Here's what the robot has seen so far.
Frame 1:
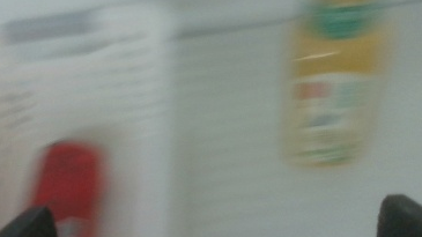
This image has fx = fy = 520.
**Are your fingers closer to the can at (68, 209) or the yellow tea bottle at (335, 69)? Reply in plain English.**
For the can at (68, 209) versus the yellow tea bottle at (335, 69), the item nearer the tool tip is the yellow tea bottle.

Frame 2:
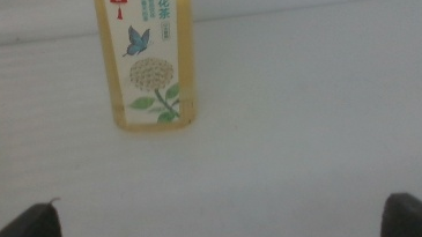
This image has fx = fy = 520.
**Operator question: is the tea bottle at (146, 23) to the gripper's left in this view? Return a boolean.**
true

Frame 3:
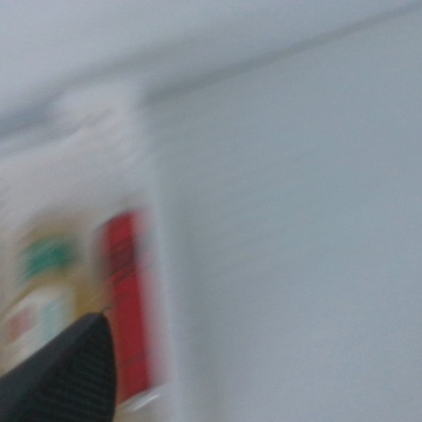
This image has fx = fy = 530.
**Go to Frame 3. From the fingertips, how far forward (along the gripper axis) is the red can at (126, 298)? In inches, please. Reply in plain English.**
Along the gripper's pointing direction, the red can at (126, 298) lies ahead of the fingertips by 10 in.

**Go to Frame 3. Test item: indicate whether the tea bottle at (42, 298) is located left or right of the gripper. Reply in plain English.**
The lateral correction needed for the tea bottle at (42, 298) is to the left.

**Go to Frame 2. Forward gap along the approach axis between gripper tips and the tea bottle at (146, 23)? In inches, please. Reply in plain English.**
Along the tool axis, the tea bottle at (146, 23) sits beyond the tool tip by 8 in.

